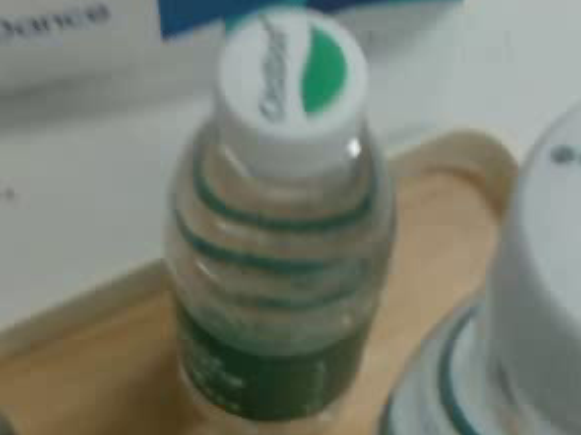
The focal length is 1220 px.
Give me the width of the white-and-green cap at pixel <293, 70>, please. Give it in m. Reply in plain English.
The real-world width of the white-and-green cap at pixel <293, 70> is close to 0.03 metres.
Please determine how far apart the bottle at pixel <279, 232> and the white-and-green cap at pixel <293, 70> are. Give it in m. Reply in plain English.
The real-world distance between the bottle at pixel <279, 232> and the white-and-green cap at pixel <293, 70> is approximately 0.04 metres.
